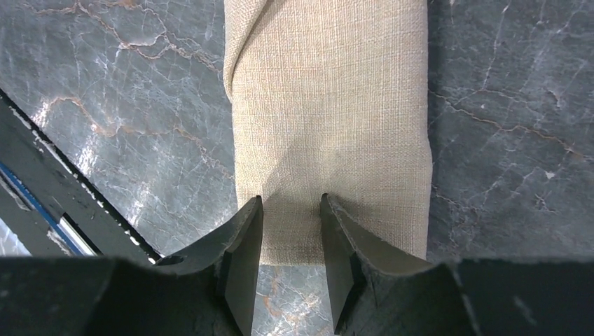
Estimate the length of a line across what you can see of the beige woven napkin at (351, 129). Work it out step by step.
True size ≈ 8.9 cm
Endpoints: (234, 133), (426, 127)
Size in pixels = √((426 − 234)² + (133 − 127)²) = 192 px
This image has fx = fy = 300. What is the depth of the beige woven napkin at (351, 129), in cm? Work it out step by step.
Distance = focal length × true size / size in pixels = 300 × 8.9 / 192 = 13.9 cm
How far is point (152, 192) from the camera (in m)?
0.21
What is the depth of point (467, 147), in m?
0.13
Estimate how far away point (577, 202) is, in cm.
11.7
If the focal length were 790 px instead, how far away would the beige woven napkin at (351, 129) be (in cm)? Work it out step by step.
Distance = focal length × true size / size in pixels = 790 × 8.9 / 192 = 36.6 cm
